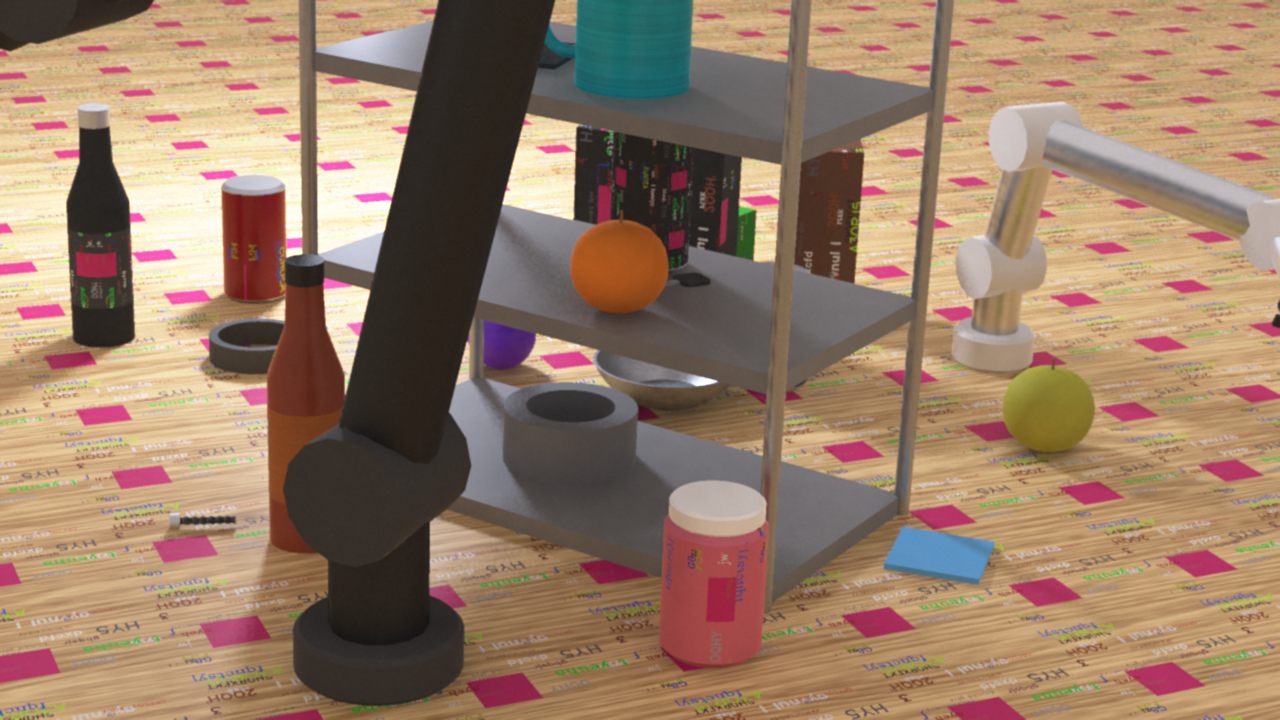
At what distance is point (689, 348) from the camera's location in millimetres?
1658

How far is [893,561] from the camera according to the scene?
1753 mm

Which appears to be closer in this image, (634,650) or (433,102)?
(433,102)

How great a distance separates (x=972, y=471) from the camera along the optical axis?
1946 millimetres

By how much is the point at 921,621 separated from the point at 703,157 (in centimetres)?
65.7

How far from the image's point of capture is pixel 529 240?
1900 millimetres

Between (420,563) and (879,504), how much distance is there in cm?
46.6

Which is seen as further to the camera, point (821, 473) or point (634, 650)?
point (821, 473)

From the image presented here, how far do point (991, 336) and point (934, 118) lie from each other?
1.608ft

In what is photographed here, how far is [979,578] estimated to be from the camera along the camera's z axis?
173.0 centimetres

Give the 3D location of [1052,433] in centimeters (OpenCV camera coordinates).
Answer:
(36.4, 6.5, 195.8)

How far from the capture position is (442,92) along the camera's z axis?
1367mm

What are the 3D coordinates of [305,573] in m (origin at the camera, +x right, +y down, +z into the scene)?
(-0.256, 0.164, 1.703)

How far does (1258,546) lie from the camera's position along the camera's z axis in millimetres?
1820

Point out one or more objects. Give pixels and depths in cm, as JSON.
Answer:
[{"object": "jar", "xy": [713, 574], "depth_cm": 155.2}, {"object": "bottle", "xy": [99, 239], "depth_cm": 211.6}]

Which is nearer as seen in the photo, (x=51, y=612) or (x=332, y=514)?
(x=332, y=514)

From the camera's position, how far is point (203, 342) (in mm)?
2179

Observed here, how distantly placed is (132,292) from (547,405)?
49.5cm
